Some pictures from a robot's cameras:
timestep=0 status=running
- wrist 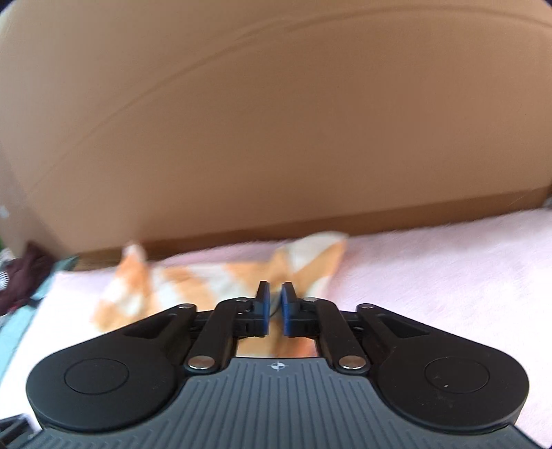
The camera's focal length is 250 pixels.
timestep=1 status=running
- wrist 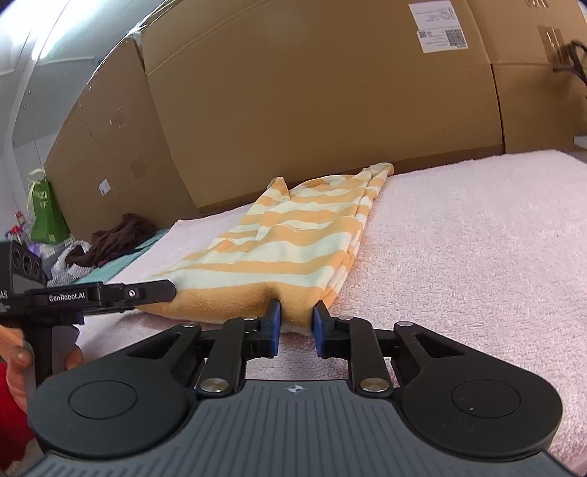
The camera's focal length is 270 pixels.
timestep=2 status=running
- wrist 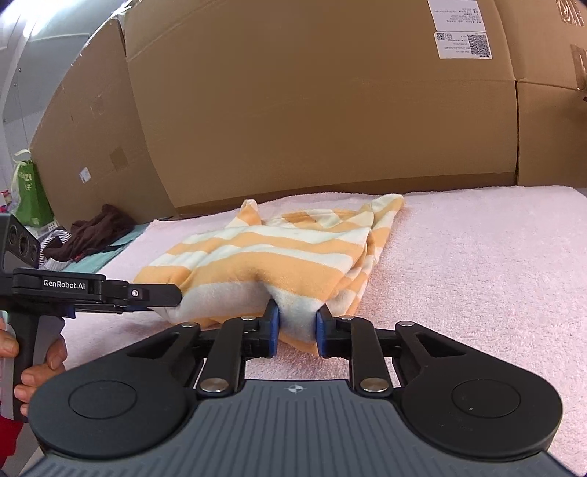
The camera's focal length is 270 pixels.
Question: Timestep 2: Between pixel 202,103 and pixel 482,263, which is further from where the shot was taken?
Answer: Pixel 202,103 is the farther one.

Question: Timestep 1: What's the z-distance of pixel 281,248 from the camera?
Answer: Approximately 8.7 inches.

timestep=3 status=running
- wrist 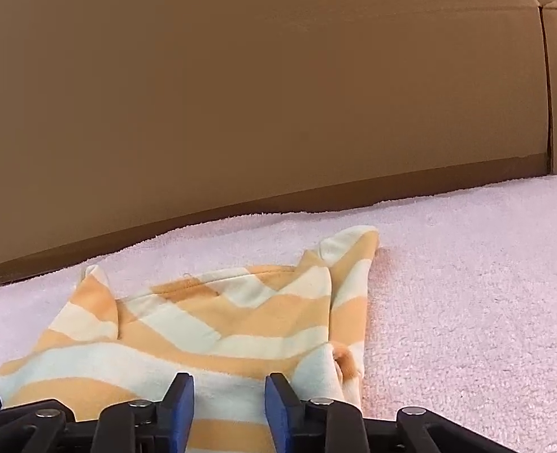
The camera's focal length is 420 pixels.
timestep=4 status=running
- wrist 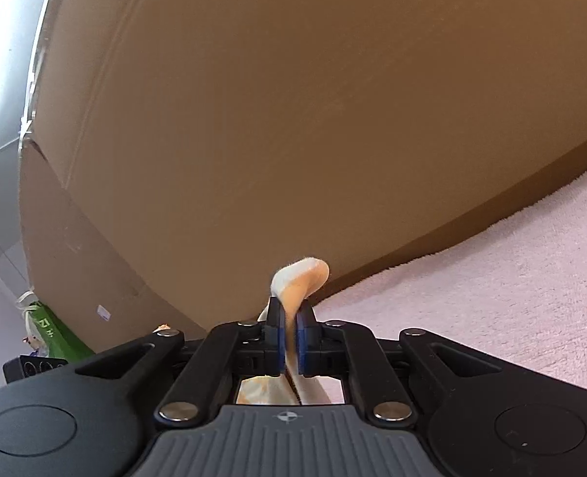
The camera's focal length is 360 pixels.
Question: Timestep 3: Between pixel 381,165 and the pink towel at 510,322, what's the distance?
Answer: roughly 8.4 inches

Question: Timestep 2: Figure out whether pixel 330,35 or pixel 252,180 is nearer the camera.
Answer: Pixel 330,35 is closer.

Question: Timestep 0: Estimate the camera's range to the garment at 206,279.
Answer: About 7.0 inches.

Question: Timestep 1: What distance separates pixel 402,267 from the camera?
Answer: Depth: 7.3 inches.

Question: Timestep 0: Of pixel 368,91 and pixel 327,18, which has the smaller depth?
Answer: The nearer one is pixel 327,18.

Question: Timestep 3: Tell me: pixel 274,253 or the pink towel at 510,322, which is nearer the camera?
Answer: The pink towel at 510,322.

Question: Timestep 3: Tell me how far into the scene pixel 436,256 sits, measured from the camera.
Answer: Roughly 10.1 inches.

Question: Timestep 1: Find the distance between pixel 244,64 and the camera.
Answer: It's about 16.4 inches away.

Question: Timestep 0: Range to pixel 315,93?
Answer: Pixel 315,93 sits about 4.9 inches away.

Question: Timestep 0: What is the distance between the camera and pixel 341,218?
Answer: It's about 7.2 inches away.

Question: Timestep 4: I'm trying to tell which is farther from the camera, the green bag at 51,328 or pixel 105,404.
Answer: I'd go with the green bag at 51,328.

